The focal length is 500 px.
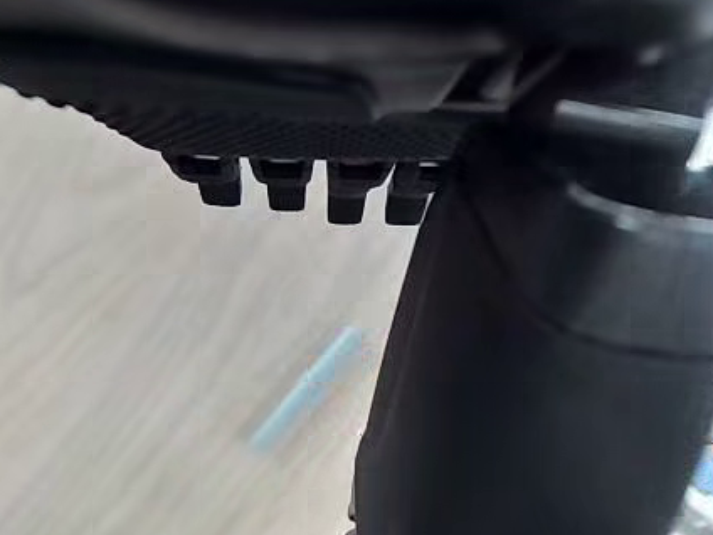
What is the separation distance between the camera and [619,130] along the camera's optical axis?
47 mm

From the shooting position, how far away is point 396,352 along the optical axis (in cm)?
6.2

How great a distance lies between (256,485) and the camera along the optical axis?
19.00 inches

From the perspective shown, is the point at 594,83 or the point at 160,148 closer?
the point at 594,83

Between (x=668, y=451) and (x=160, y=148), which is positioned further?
(x=160, y=148)

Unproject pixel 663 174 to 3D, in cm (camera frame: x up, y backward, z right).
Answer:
(0.8, -4.7, 2.7)

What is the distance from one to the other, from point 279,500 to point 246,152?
19.55 inches

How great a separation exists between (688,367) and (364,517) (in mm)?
41

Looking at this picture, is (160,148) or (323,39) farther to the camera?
(160,148)

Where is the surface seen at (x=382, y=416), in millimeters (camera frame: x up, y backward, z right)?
(-19, -63, 3)

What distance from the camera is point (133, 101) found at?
0.055 metres

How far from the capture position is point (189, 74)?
0.161 feet

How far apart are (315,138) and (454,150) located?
0.74 inches

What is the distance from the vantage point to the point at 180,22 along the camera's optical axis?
4.3cm

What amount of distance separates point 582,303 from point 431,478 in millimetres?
26

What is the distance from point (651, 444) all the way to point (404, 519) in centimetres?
2.8

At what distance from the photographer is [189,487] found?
0.444 m

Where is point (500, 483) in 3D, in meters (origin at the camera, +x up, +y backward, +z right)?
(-0.022, -0.051, 0.014)

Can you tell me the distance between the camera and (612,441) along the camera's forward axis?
0.046 meters

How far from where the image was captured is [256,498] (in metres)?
0.487
